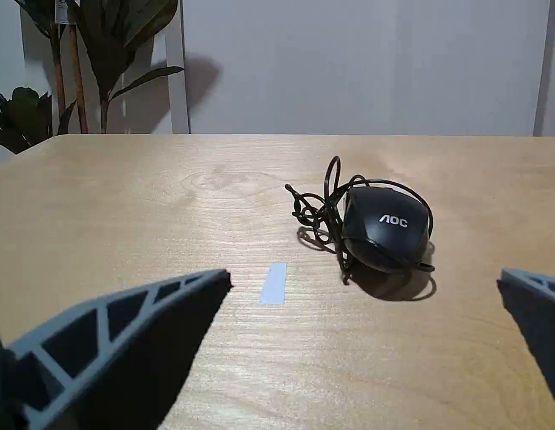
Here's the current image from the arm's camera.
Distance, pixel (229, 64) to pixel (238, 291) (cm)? 138.8
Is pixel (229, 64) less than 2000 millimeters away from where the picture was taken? Yes
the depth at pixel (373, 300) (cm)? 24.0
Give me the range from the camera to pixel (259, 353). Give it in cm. 21.2
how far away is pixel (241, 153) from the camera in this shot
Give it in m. 0.507
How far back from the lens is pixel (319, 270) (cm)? 27.5
